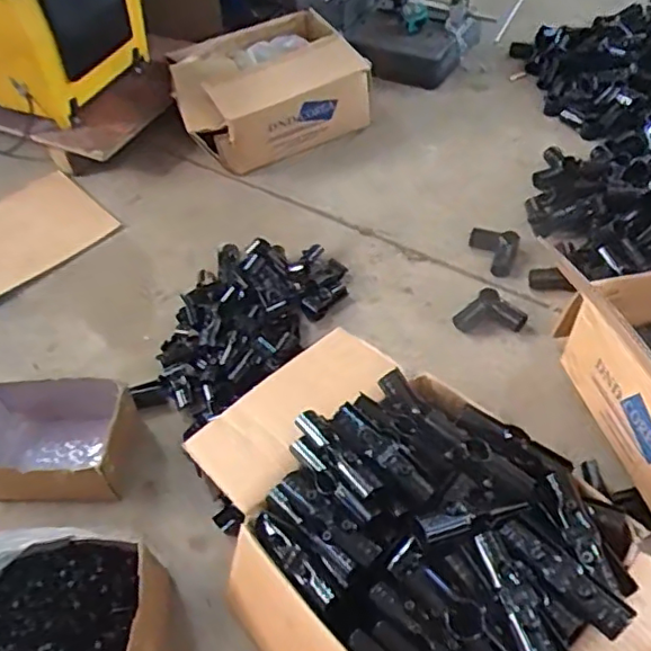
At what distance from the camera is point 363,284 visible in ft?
3.65

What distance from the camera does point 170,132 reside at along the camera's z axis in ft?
4.51

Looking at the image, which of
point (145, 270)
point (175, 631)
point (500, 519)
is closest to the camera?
point (500, 519)

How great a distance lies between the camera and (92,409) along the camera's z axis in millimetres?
945

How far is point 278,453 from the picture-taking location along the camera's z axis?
2.443 ft

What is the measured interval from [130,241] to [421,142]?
0.60 m

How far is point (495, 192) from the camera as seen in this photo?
1189 mm

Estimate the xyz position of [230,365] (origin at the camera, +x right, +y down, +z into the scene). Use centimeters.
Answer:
(-14.4, 6.1, 97.3)

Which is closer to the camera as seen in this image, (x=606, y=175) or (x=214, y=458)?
(x=214, y=458)

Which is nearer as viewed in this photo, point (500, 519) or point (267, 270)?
point (500, 519)

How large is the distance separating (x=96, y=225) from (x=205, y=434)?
2.391 feet

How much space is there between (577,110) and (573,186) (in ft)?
0.97

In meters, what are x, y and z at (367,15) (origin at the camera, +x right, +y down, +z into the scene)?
(0.103, -0.758, 1.616)

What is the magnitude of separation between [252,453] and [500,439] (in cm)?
28.3

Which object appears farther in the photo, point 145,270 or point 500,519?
point 145,270

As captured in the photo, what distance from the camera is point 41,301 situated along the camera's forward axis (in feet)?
3.87

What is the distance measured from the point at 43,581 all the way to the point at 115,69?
1156 mm

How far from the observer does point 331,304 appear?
3.493 ft

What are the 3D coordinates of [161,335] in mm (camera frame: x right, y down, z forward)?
(-270, 16, 1062)

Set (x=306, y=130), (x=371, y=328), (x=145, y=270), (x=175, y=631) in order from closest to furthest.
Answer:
(x=175, y=631) → (x=371, y=328) → (x=145, y=270) → (x=306, y=130)

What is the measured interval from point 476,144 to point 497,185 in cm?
14.8

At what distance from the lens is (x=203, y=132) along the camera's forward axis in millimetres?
1245

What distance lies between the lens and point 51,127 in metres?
1.39
